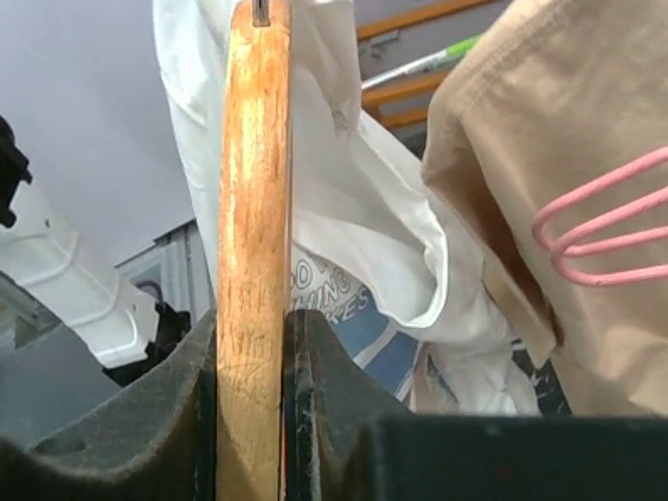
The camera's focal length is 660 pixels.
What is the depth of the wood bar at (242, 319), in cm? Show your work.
Actual size ~ 1.1 cm
Opposite edges: (217, 319), (282, 320)
Size in the image = sqrt((282 - 217)**2 + (320 - 319)**2) = 65 px
Distance = focal length * actual size / size in the image = 660 * 1.1 / 65 = 11.2 cm
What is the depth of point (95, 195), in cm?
89.6
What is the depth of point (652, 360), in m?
0.41
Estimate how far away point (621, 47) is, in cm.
28.7
